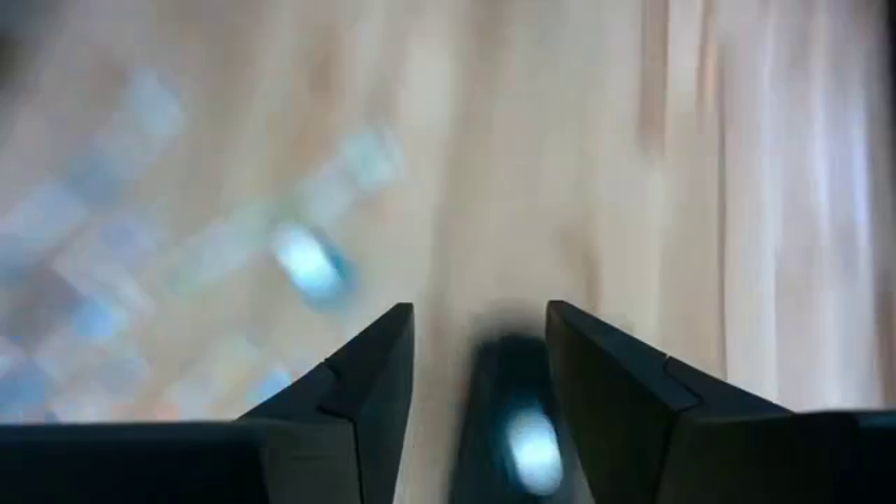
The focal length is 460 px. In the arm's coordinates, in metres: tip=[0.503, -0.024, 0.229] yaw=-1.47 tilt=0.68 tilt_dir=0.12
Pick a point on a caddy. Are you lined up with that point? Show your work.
Caddy: pixel (506, 406)
Where the gripper would land, going straight down: (466, 374)
Gap right in the image ≈ 0.027 m
Gap up in the image ≈ -0.022 m
Image right, in the arm's axes = (cos(yaw), sin(yaw)) = (cos(-1.47), sin(-1.47)) = (0.101, -0.995)
Image up, in the arm's axes = (-sin(yaw), cos(yaw)) = (0.995, 0.101)
Move = gap right · image right + gap up · image up = 0.027 · (0.101, -0.995) + (-0.022) · (0.995, 0.101) = (-0.019, -0.029) m
New position = tip + move = (0.503, -0.024) + (-0.019, -0.029) = (0.484, -0.053) m
Length of the move = √((-0.019)² + (-0.029)²) = 0.035 m
Lined up (within 0.02 m)? 0.035 ≥ 0.02, so no
